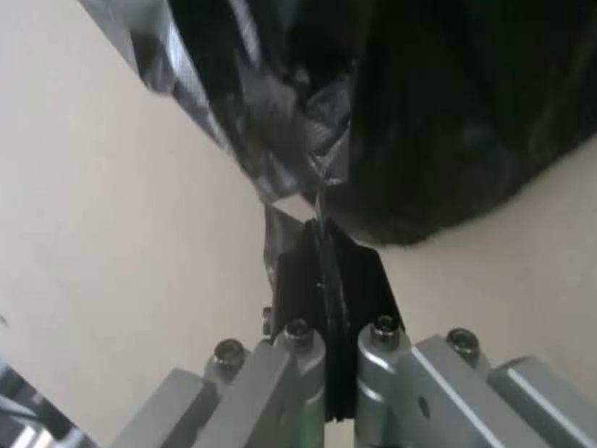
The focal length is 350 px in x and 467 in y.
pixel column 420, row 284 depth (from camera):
406 millimeters
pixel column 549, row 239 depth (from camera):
328 millimeters
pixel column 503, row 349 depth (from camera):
414 millimeters
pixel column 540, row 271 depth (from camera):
348 millimeters
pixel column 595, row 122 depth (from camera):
261 millimeters
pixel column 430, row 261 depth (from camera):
387 millimeters
